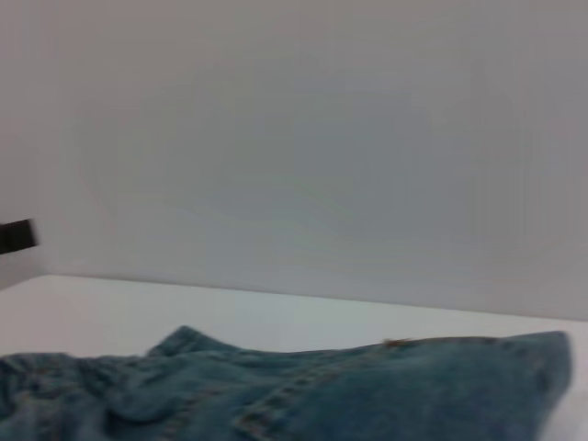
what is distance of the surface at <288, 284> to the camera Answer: 473 mm
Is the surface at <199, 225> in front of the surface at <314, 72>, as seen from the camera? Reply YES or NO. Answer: NO
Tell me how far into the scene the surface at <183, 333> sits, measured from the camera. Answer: 385 mm
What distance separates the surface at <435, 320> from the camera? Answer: 353 mm
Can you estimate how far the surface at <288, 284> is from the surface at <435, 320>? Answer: 154 mm
